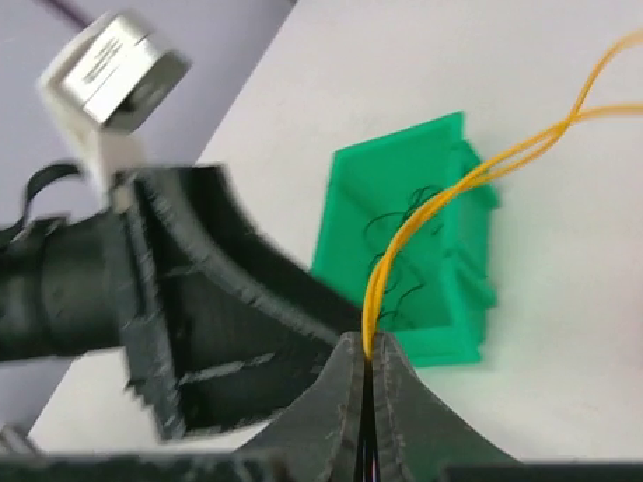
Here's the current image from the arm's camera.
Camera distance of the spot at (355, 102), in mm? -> Its depth is about 681 millimetres.
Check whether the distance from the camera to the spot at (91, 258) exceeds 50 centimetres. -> no
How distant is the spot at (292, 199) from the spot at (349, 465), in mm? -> Best guess: 590 millimetres.
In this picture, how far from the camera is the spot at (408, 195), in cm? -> It's 52.9 centimetres away.
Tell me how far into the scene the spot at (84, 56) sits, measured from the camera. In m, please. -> The depth is 0.234 metres.
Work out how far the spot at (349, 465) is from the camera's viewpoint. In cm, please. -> It's roughly 7.3 centimetres from the lens.
